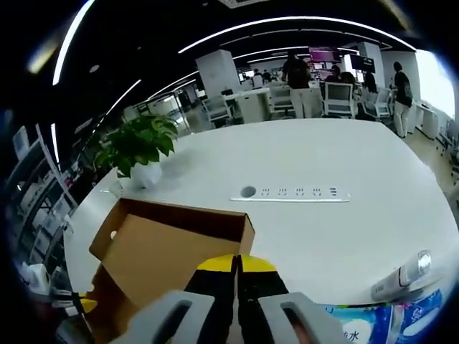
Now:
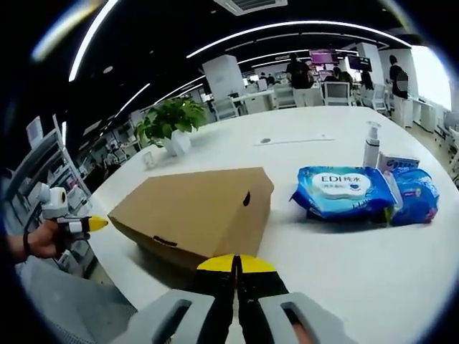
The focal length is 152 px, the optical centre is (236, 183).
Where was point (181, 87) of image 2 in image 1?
[175, 82]
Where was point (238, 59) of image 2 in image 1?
[233, 55]
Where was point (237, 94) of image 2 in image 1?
[231, 91]
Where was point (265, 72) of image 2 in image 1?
[261, 68]
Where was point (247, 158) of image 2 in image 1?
hidden
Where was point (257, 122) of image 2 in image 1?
[243, 143]
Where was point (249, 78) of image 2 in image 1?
[244, 74]
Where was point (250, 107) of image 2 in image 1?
[243, 107]
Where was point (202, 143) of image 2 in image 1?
[176, 170]
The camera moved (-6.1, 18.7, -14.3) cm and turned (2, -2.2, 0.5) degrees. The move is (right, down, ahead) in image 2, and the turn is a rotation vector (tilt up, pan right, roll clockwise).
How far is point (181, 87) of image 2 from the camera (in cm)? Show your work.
Same point in image 1: (175, 82)
Lens distortion: too large to triangulate
Depth ≈ 485.7 cm
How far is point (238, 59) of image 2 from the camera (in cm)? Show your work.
Same point in image 1: (233, 55)
Lens distortion: too large to triangulate
Depth ≈ 463.9 cm
